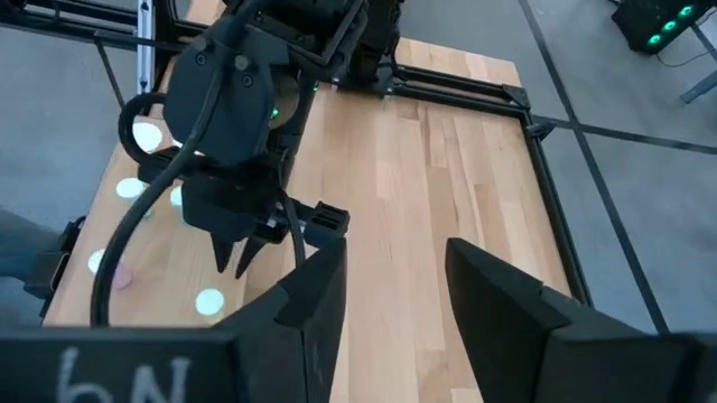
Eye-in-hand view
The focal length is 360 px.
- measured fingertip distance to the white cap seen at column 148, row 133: 436 millimetres.
